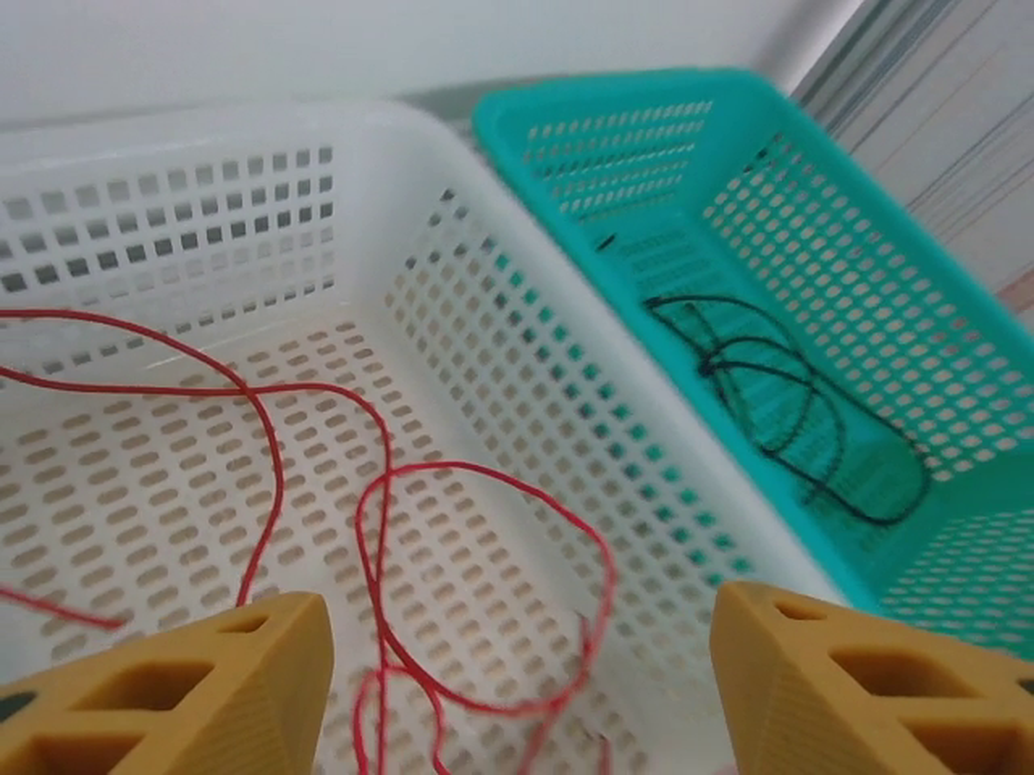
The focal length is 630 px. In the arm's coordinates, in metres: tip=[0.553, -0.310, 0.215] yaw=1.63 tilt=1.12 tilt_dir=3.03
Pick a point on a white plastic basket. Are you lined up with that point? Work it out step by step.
White plastic basket: pixel (485, 323)
Where the gripper would land if lowered vertically: (351, 746)
Error right in the image ~ 0.028 m
Error up in the image ~ 0.166 m
Image right, in the arm's axes = (cos(yaw), sin(yaw)) = (cos(1.63), sin(1.63)) = (-0.059, 0.998)
Image up, in the arm's axes = (-sin(yaw), cos(yaw)) = (-0.998, -0.059)
Move = error right * image right + error up * image up = 0.028 * (-0.059, 0.998) + 0.166 * (-0.998, -0.059) = (-0.167, 0.018) m
Goal = tip + move = (0.553, -0.310) + (-0.167, 0.018) = (0.386, -0.292) m
Length of the move = sqrt((-0.167)**2 + 0.018**2) = 0.168 m
Lined up (within 0.02 m)? 0.168 >= 0.02, so no
